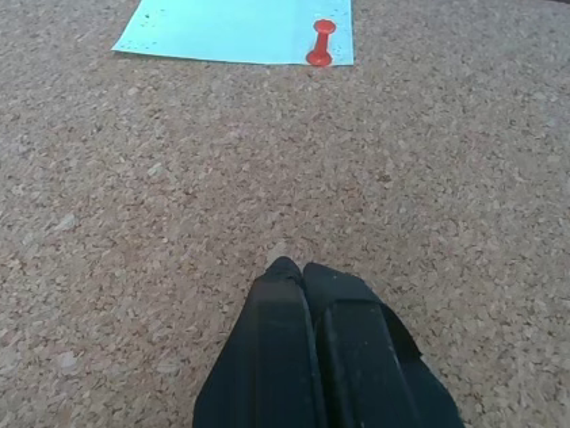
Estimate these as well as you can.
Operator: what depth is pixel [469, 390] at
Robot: about 9.5 centimeters
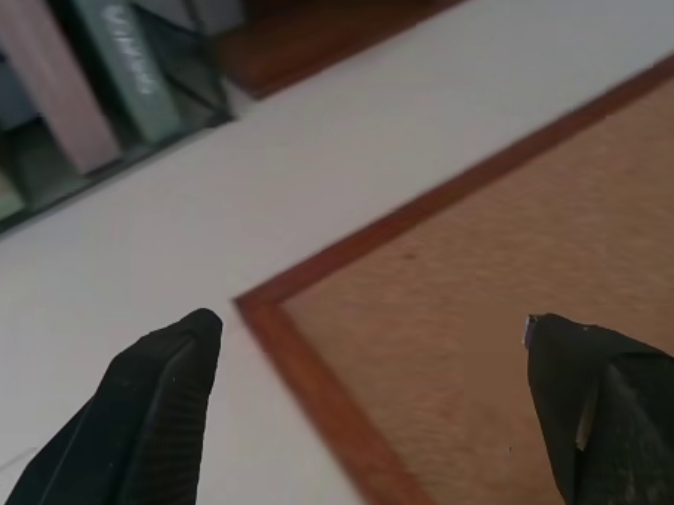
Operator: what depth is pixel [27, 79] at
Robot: about 39.5 centimeters
